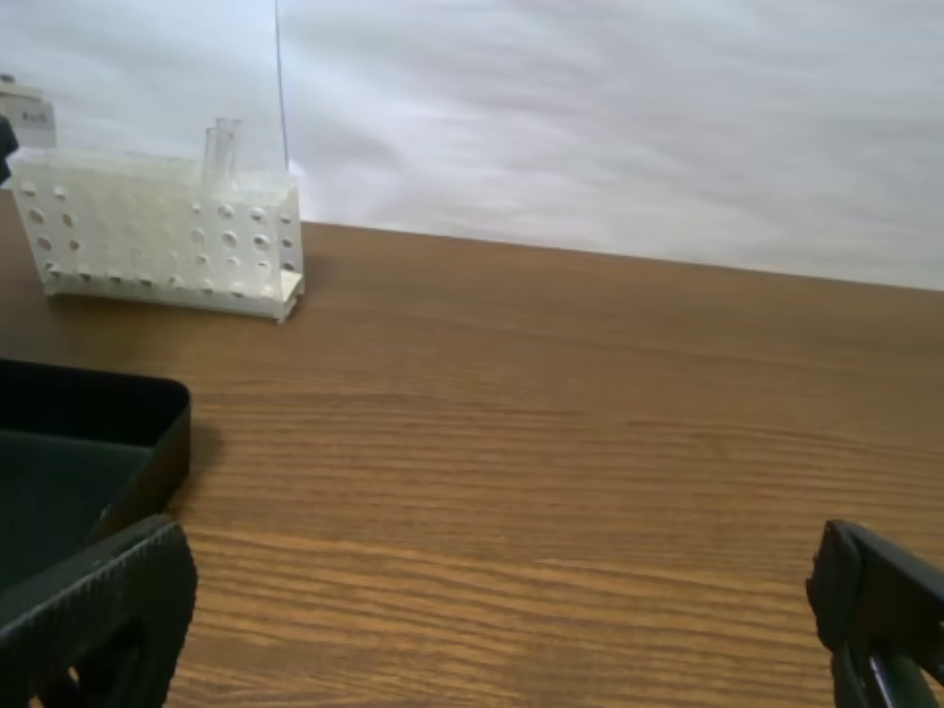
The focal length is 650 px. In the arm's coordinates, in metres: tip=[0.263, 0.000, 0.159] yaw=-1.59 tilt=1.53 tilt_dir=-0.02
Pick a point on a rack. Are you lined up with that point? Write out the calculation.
Rack: at (170, 240)
Spot straight below the gripper: below the image
Offset right in the image ≈ -0.228 m
Offset up in the image ≈ 0.355 m
Image right, in the arm's axes = (cos(yaw), sin(yaw)) = (cos(-1.59), sin(-1.59)) = (-0.019, -1.000)
Image up, in the arm's axes = (-sin(yaw), cos(yaw)) = (1.000, -0.019)
Move = offset right · image right + offset up · image up = -0.228 · (-0.019, -1.000) + 0.355 · (1.000, -0.019) = (0.359, 0.221) m
Target = tip + move = (0.263, 0.000) + (0.359, 0.221) = (0.622, 0.221) m
Length of the move = √(0.359² + 0.221²) = 0.422 m
Lined up (within 0.02 m)? 0.422 ≥ 0.02, so no
